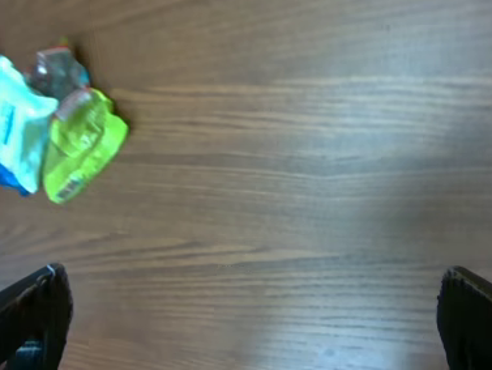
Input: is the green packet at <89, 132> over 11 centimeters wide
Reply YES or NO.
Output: NO
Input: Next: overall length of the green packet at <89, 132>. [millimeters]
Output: 109
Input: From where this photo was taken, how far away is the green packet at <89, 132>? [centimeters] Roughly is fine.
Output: 45
